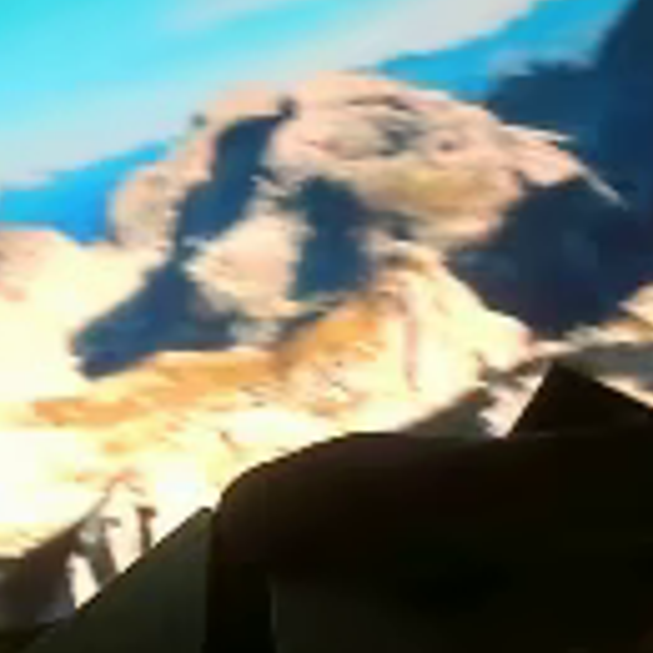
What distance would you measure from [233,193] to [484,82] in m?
0.228

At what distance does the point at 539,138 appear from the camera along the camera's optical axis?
3.241ft

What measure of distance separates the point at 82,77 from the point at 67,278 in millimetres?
212

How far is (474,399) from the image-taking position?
87.0 cm

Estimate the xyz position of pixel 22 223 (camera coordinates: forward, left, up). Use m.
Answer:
(0.967, 0.247, 0.084)

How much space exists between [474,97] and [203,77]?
23.2 cm

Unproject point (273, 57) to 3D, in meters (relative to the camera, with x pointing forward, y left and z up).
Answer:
(1.052, 0.046, 0.234)

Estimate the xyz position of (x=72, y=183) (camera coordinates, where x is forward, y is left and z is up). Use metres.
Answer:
(0.991, 0.210, 0.120)

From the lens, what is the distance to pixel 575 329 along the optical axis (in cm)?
89.8

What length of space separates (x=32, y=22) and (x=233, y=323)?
0.367 meters

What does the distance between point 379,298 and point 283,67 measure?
24.9cm

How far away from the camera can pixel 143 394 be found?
34.59 inches

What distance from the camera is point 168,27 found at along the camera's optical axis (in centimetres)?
107.5

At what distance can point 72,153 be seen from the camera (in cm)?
100.8

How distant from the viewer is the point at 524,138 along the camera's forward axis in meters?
0.990

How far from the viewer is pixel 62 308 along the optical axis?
3.034ft

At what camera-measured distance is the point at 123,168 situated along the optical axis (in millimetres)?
1001

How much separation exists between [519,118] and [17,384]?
0.455 metres
